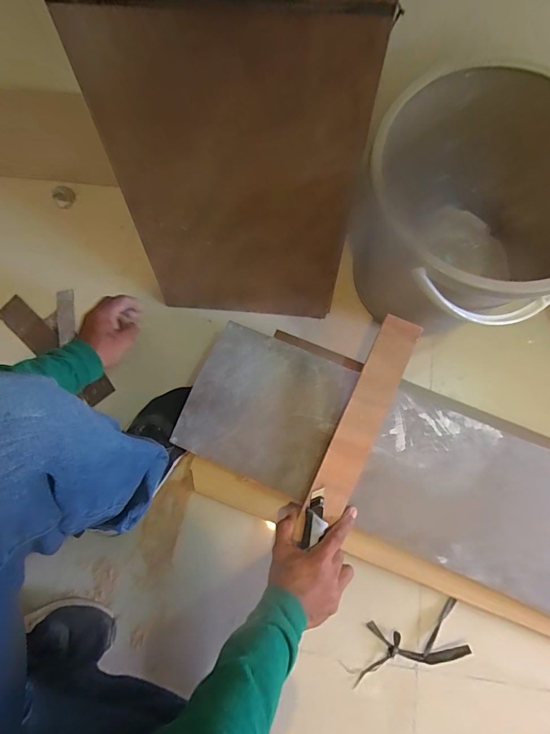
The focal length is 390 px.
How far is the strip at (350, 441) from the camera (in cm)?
57.3
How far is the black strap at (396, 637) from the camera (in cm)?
61.5
